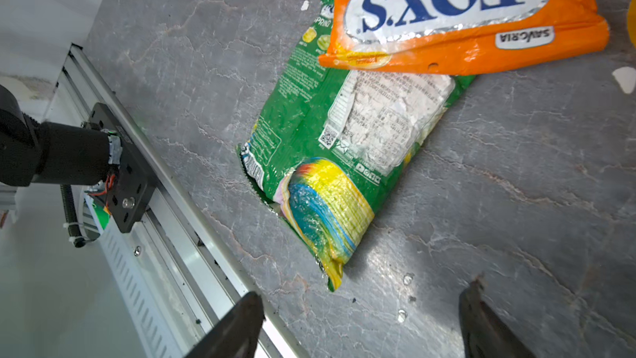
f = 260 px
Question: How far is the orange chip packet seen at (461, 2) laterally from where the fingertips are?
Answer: Around 51 millimeters right.

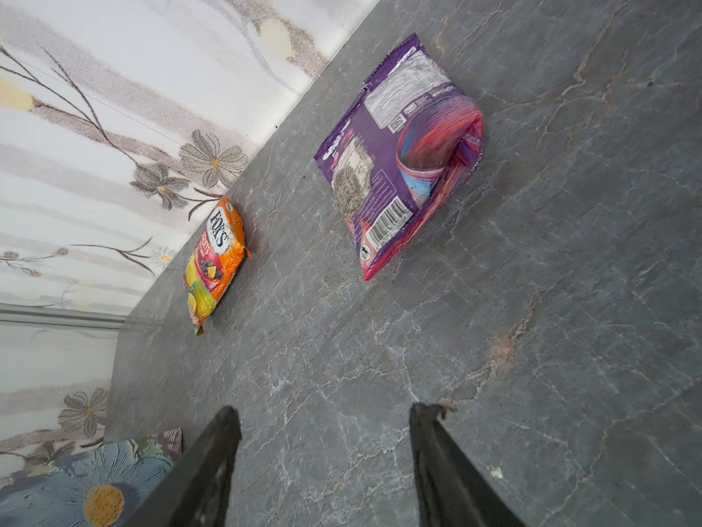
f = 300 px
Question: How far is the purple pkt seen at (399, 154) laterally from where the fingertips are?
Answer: Around 55 millimeters right.

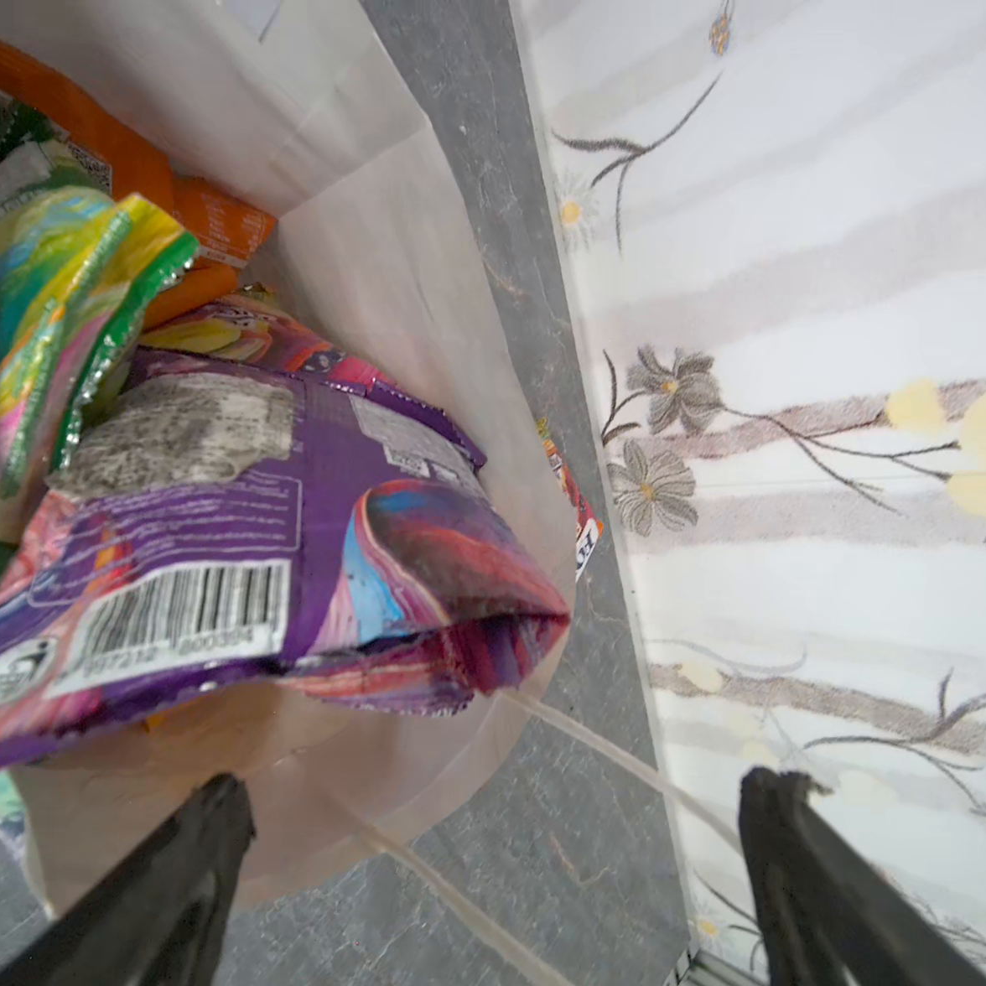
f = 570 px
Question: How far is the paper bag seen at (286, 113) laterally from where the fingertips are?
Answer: Around 71 millimeters left.

